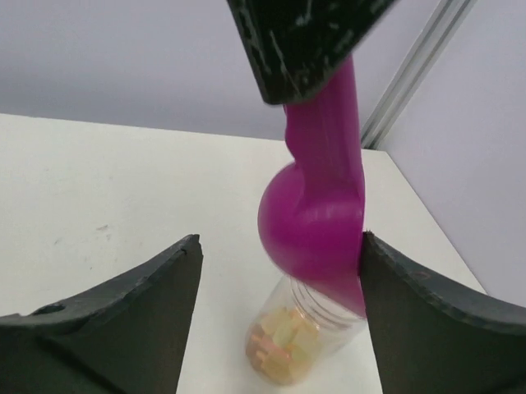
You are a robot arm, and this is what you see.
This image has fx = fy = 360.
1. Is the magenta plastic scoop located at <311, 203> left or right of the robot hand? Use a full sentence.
Relative to the end effector, the magenta plastic scoop located at <311, 203> falls on the right.
